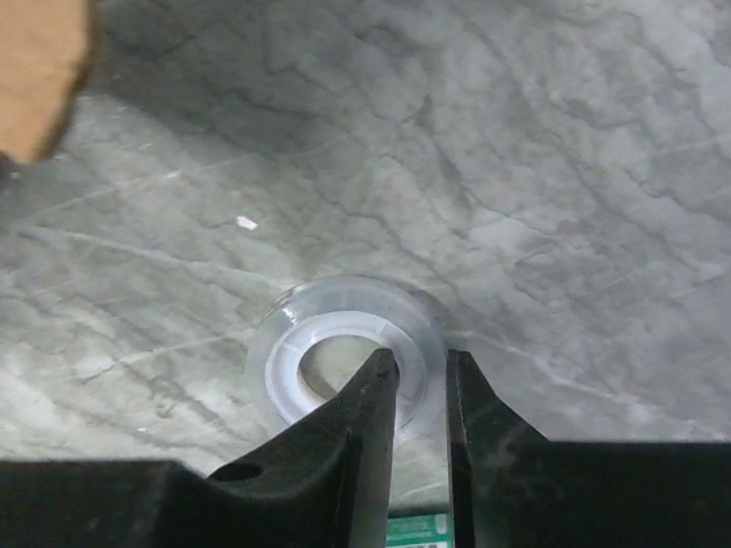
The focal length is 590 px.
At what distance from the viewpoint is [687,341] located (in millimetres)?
146

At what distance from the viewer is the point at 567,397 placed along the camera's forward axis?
0.156 m

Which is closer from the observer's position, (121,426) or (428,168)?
(428,168)

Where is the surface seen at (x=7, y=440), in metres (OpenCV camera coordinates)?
(-0.095, 0.045, 0.170)

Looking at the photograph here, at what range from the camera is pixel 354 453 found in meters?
0.083

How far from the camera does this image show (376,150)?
0.128 m

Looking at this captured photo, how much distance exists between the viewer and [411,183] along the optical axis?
131 millimetres

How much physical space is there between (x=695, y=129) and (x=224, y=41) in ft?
0.332

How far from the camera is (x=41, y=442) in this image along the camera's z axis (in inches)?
6.69

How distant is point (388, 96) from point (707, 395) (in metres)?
0.120

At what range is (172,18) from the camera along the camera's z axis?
119 mm

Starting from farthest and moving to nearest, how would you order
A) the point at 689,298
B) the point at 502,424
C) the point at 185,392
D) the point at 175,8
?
the point at 185,392 > the point at 689,298 > the point at 175,8 > the point at 502,424

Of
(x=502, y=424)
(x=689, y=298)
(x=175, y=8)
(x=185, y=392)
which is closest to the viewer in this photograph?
(x=502, y=424)

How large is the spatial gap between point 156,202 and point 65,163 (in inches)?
0.76

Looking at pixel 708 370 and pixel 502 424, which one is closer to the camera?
pixel 502 424

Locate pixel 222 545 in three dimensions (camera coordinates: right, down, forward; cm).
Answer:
(-1.0, 1.9, 4.2)

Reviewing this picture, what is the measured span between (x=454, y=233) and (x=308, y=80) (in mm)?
46

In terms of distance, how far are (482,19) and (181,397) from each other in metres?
0.119

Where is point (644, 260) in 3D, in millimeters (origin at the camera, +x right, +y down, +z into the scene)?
(68, -3, 136)

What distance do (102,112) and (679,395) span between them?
159 millimetres

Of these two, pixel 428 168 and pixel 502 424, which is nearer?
pixel 502 424

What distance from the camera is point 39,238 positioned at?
14.2 centimetres

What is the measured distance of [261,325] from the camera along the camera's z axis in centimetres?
14.9
